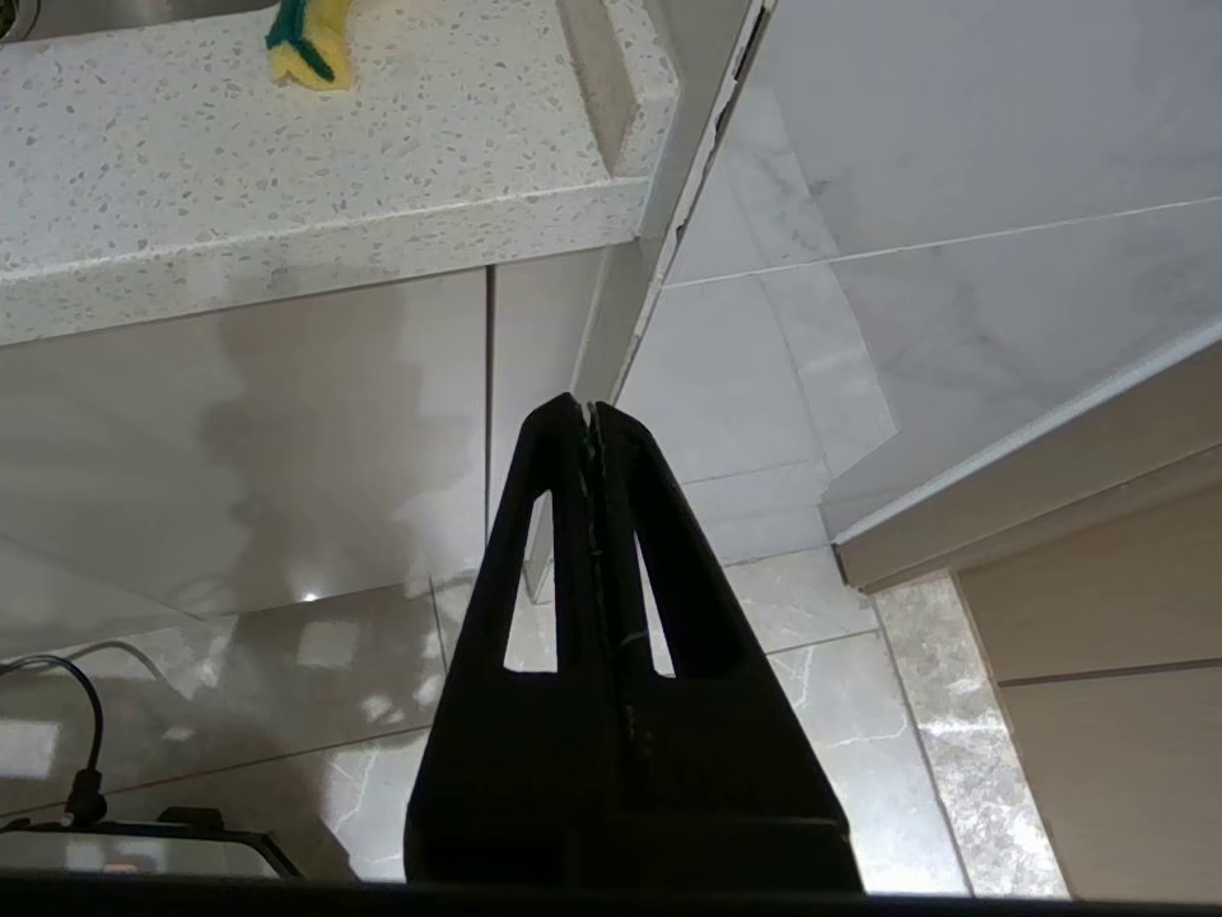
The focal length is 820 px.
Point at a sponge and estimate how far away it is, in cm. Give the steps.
Pixel: (315, 59)
Edge pixels: (266, 45), (345, 45)
Size in the image = 345 - 266 = 79 px
Actual size ≈ 2.8 cm
Distance from the camera = focal length × actual size / size in the image = 820 × 2.8 / 79 = 29.1 cm
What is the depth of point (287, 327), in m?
0.380
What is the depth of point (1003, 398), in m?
0.637
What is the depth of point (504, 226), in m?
0.307
